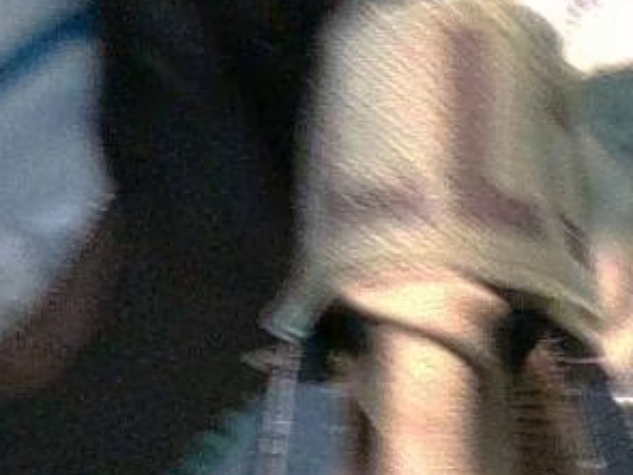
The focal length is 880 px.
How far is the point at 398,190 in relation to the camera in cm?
8.8

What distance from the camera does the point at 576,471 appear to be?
76 mm

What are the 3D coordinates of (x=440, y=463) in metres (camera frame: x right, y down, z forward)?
(0.011, 0.019, 0.074)

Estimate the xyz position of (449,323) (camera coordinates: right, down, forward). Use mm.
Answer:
(12, 8, 79)

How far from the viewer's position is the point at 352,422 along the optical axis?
0.255 ft

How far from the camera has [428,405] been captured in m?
0.076

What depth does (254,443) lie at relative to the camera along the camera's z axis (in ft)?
0.260

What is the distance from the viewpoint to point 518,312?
84 mm

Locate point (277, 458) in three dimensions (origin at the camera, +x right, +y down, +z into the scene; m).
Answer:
(-0.003, 0.019, 0.077)

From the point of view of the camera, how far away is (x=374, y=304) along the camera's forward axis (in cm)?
8.2

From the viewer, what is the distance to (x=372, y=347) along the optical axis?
3.15 inches

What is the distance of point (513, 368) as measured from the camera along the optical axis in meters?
0.084
